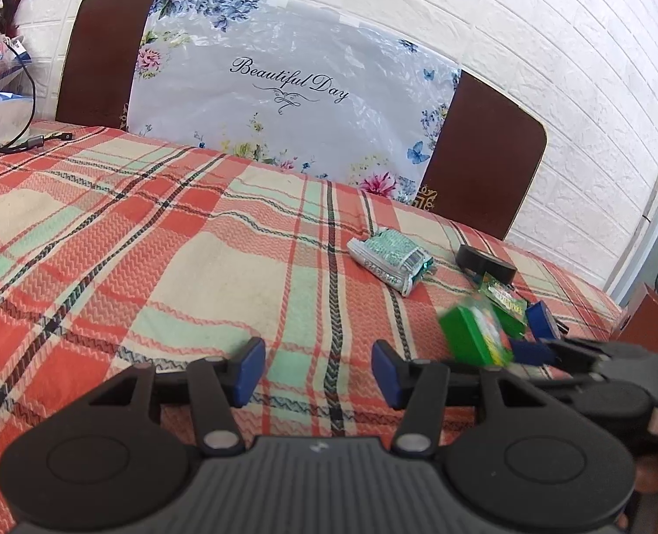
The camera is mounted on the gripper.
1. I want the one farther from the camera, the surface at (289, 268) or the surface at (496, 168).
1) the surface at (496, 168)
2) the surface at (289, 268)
1)
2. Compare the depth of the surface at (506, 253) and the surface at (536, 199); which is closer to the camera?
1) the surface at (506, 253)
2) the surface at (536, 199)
1)
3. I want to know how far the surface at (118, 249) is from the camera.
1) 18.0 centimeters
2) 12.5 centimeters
1)
